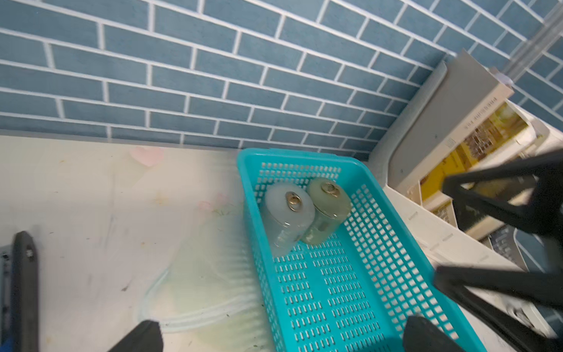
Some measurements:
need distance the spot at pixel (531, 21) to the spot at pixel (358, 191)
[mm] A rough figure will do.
555 millimeters.
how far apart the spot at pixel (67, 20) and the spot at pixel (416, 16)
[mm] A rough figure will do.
558 millimeters.
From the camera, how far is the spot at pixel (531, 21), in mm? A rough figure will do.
573 millimeters.
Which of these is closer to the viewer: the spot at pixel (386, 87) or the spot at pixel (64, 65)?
The spot at pixel (64, 65).
